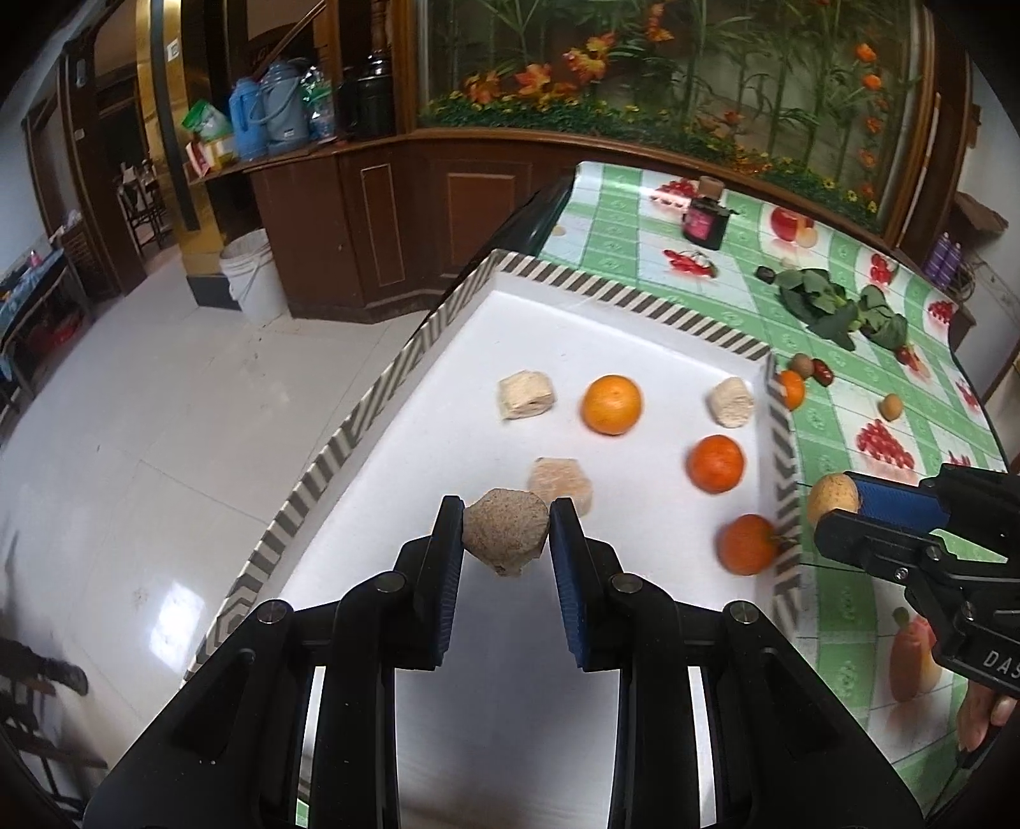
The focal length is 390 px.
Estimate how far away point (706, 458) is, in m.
0.191
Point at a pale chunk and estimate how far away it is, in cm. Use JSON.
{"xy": [560, 483], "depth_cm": 18.1}
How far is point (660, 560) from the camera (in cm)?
17.5
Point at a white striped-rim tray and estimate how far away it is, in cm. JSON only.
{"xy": [408, 356], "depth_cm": 20.5}
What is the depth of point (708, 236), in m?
0.415
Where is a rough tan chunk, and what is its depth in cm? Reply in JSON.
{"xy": [505, 530], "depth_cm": 11.0}
